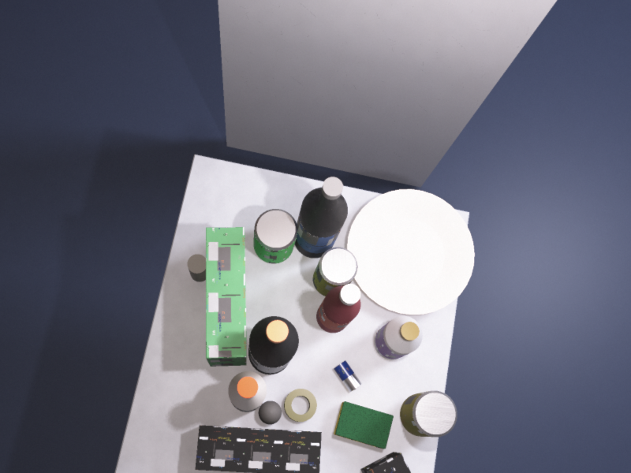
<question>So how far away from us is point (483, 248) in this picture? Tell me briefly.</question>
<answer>Estimated at 6.7 ft.</answer>
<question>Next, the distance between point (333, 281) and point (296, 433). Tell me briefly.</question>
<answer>It comes to 0.8 ft.</answer>
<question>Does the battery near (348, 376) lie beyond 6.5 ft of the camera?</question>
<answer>no</answer>
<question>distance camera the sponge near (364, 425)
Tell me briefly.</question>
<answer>It's about 4.1 ft away.</answer>
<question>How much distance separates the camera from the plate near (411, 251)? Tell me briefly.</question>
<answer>4.5 ft from the camera.</answer>
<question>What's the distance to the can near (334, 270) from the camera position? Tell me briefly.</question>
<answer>Approximately 4.0 ft.</answer>
